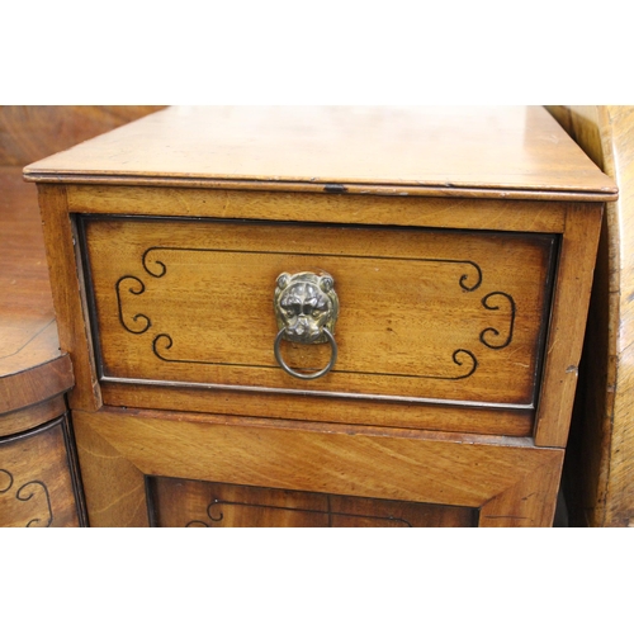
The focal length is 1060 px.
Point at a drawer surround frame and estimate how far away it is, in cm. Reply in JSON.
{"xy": [335, 213], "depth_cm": 68.2}
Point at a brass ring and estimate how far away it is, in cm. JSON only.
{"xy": [307, 375], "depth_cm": 72.3}
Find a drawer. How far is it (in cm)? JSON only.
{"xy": [377, 330], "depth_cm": 71.8}
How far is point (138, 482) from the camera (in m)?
0.79
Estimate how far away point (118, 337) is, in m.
0.75
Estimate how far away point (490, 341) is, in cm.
71.0
